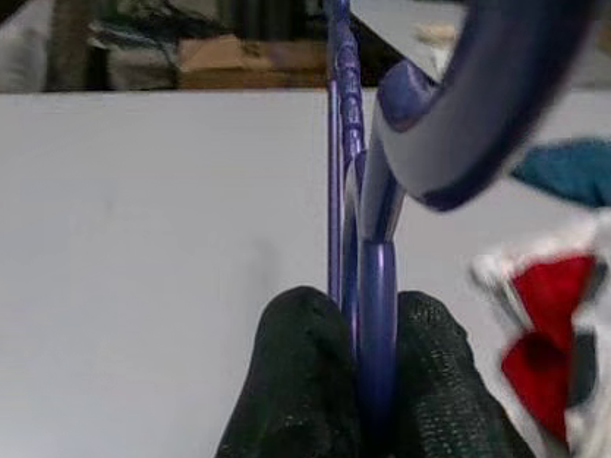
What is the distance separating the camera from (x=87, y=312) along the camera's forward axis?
1.081 ft

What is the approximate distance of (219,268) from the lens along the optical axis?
377 millimetres

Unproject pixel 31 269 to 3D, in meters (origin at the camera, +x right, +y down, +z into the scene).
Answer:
(-0.165, 0.025, 0.361)

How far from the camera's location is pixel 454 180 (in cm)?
5.6

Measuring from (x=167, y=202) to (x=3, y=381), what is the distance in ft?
0.640

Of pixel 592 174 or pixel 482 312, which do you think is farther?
pixel 592 174

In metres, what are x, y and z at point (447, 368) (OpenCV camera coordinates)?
(0.016, 0.016, 0.067)

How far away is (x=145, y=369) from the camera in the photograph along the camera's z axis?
0.293m

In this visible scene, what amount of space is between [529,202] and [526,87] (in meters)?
0.472

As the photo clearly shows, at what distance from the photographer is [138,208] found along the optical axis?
0.437 metres

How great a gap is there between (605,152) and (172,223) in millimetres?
383

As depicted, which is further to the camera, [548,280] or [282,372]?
[548,280]

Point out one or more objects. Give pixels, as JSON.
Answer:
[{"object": "purple wire", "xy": [362, 262]}]

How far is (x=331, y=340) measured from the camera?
0.240 ft

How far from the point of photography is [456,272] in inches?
15.34

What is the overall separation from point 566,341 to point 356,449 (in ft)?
0.867

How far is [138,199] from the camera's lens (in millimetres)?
448

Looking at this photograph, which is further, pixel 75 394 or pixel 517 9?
pixel 75 394
